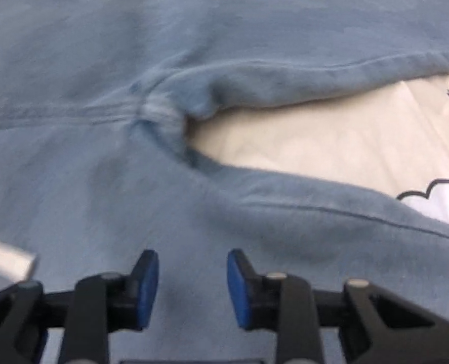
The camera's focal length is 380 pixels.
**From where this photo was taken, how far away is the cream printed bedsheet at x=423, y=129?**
8.8 in

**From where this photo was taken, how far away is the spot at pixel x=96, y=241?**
6.8 in

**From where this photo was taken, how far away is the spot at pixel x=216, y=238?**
7.2 in

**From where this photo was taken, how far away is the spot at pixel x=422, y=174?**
8.5 in

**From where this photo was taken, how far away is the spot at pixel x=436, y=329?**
2.7 in

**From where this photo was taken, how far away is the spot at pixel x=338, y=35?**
8.9 in

